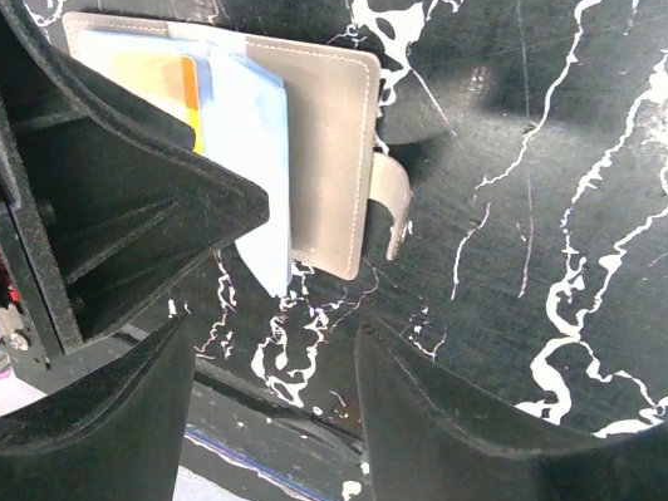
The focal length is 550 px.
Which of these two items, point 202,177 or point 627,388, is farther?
point 627,388

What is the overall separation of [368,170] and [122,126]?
12.1cm

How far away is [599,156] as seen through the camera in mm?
205

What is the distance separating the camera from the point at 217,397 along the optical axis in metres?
0.389

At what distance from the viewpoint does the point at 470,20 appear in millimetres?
196

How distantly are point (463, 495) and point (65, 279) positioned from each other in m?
0.105

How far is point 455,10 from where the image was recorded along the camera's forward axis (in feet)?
0.641

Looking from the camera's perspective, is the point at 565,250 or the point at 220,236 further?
the point at 565,250

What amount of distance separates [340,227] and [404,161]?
41mm

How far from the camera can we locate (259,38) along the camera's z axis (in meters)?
0.220

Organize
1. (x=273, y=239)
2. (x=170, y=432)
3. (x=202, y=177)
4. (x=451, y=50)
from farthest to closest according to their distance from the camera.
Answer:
1. (x=273, y=239)
2. (x=451, y=50)
3. (x=202, y=177)
4. (x=170, y=432)

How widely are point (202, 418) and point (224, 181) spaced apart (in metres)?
0.301

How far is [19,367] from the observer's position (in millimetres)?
488

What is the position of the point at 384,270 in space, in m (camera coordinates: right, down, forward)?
(0.024, 0.010, 0.269)

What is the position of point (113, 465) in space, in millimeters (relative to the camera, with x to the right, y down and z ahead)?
(-32, 31, 76)

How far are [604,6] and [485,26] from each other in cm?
3.6

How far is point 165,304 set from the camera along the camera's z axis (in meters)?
0.349

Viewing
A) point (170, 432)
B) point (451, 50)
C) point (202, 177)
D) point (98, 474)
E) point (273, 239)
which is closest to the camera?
point (98, 474)

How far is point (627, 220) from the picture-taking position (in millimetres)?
214

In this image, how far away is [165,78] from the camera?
24.0cm

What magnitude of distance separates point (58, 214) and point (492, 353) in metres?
0.211

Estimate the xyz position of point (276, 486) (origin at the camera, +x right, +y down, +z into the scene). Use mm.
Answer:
(-44, 181, 413)

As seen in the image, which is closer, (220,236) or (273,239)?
(220,236)
